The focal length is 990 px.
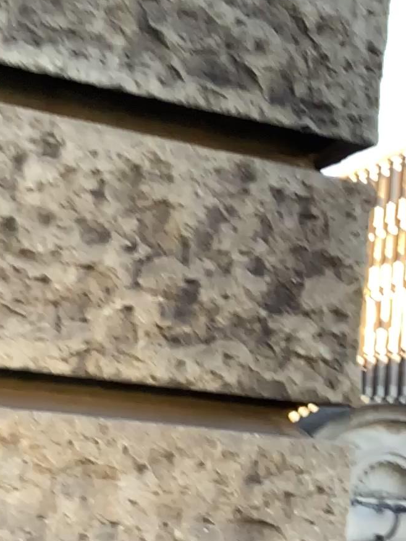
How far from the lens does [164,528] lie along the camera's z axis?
168 centimetres

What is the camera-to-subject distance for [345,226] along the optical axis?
1866 mm

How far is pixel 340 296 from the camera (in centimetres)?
186

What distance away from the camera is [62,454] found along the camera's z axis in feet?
5.34

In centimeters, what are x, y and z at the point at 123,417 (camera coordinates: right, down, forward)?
(-14, 25, 169)

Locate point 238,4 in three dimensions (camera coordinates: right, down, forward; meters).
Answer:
(0.07, -0.50, 1.85)

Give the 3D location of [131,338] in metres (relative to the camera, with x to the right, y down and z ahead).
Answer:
(-0.12, 0.12, 1.69)

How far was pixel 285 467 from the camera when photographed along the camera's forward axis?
176 cm

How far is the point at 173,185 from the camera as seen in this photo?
5.78ft

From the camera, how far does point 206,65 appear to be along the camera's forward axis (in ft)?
5.95

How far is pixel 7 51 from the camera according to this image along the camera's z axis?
1.69 m

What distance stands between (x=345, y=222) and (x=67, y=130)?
549mm

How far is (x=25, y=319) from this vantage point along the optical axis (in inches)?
64.7

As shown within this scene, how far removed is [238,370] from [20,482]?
1.38ft
